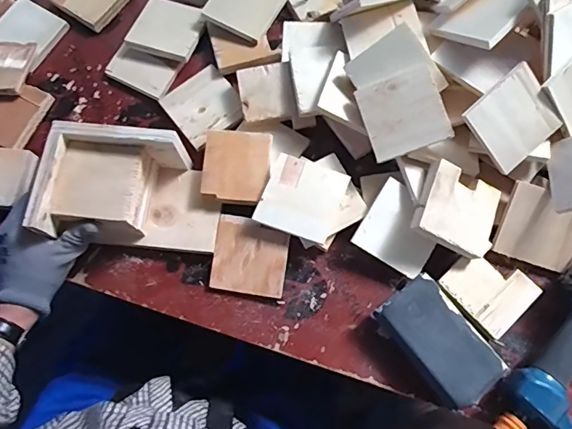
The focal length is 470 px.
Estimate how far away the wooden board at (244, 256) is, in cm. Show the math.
Endpoints: (251, 219), (239, 293)
Actual span ≈ 9.1 cm
Span in pixels = √((251 − 239)² + (293 − 219)²) = 75 px
Distance from the camera = focal length × actual span ÷ span in pixels = 470 × 9.1 ÷ 75 = 57.0 cm
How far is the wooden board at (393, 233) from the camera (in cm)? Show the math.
Endpoints: (405, 186), (364, 251)
Actual span ≈ 9.1 cm
Span in pixels = √((405 − 364)² + (251 − 186)²) = 77 px
Distance from the camera = focal length × actual span ÷ span in pixels = 470 × 9.1 ÷ 77 = 55.5 cm
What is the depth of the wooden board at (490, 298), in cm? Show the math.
Endpoints: (458, 259), (519, 318)
Actual span ≈ 9.9 cm
Span in pixels = √((519 − 458)² + (318 − 259)²) = 85 px
Distance from the camera = focal length × actual span ÷ span in pixels = 470 × 9.9 ÷ 85 = 54.7 cm
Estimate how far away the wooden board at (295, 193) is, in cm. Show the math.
Endpoints: (263, 190), (336, 217)
Actual span ≈ 9.2 cm
Span in pixels = √((336 − 263)² + (217 − 190)²) = 78 px
Distance from the camera = focal length × actual span ÷ span in pixels = 470 × 9.2 ÷ 78 = 55.4 cm
